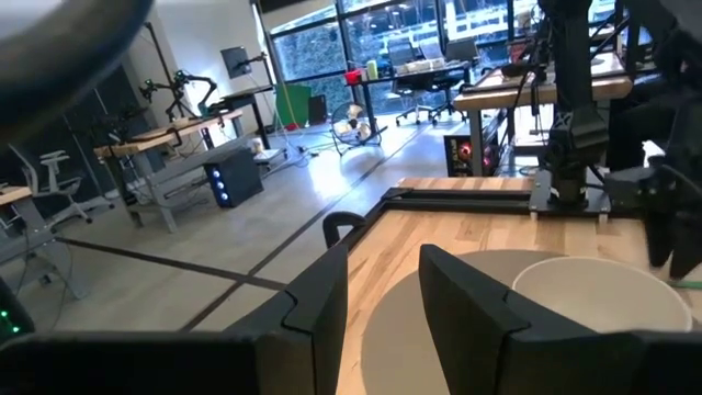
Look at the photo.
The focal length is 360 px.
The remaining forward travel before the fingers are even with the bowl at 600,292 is 9 in.
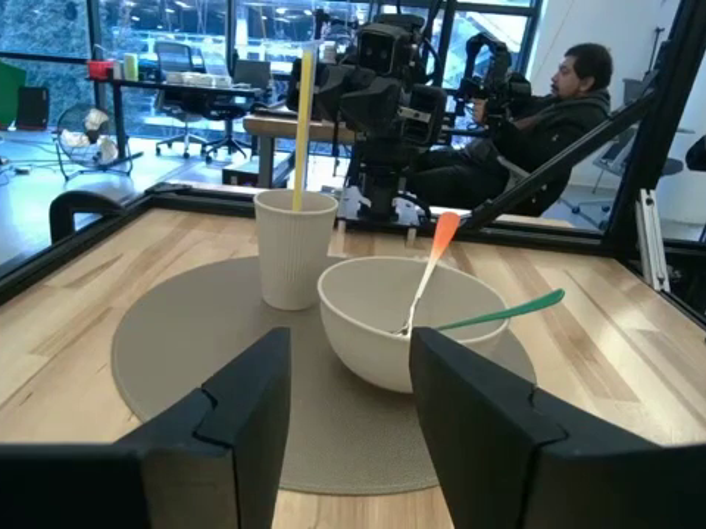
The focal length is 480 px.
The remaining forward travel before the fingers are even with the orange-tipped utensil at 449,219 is 14 in.
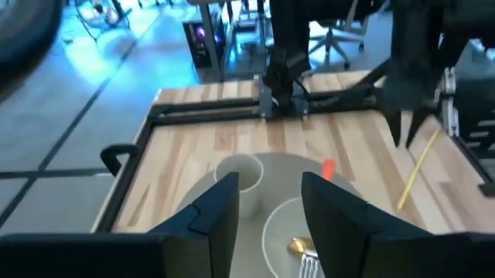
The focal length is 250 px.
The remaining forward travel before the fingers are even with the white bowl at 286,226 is 10 in.
